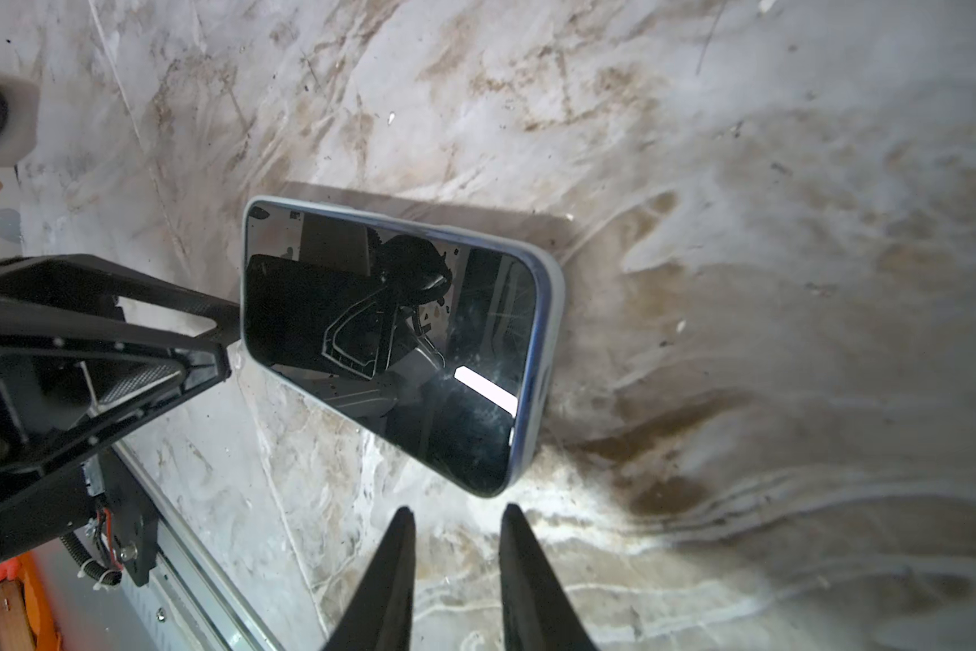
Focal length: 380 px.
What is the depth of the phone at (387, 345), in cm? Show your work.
Actual size ≈ 7.2 cm
Edge pixels: (371, 430), (411, 221)
Apparent size = √((411 - 371)² + (430 - 221)²) = 213 px
Depth = focal length × actual size / apparent size = 380 × 7.2 / 213 = 12.8 cm
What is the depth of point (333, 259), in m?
0.14
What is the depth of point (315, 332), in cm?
15.1
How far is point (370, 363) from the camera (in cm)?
13.7
